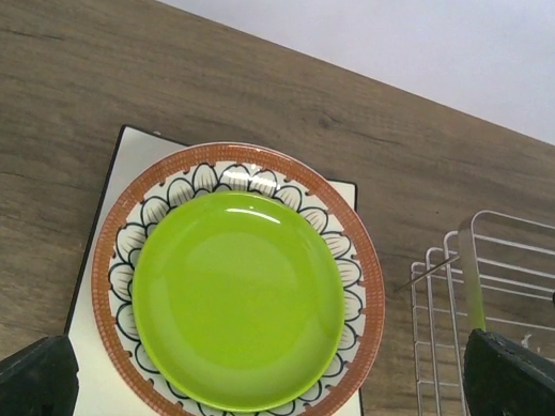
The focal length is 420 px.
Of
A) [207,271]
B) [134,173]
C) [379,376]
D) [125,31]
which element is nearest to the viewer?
[207,271]

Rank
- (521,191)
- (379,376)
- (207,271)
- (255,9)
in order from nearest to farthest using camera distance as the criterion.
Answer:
(207,271) < (379,376) < (255,9) < (521,191)

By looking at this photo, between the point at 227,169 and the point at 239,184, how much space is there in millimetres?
16

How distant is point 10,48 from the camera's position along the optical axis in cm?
34.8

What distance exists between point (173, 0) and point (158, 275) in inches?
12.12

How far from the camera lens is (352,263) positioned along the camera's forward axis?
1.086ft

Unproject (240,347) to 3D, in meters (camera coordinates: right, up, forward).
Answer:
(-0.025, -0.094, 0.281)

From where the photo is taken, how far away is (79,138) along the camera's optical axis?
339 millimetres

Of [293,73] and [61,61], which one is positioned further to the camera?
[293,73]

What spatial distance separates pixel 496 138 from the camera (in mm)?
554

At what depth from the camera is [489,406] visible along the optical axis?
0.085 metres

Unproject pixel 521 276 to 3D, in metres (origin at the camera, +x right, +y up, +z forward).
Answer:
(0.268, -0.075, 0.464)

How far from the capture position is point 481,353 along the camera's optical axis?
0.088 meters

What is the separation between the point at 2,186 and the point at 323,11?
1.114ft

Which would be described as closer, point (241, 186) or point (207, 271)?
point (207, 271)

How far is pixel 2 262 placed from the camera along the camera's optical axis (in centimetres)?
28.2

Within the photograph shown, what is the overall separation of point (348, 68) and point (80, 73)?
29.6cm

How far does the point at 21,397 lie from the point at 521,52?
539 mm

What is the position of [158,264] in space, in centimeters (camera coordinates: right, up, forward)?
(-7.9, -3.8, 27.7)

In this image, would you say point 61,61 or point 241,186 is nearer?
point 241,186

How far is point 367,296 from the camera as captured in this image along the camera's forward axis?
318mm

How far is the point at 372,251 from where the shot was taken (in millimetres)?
327

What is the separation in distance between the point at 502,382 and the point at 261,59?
1.399 feet
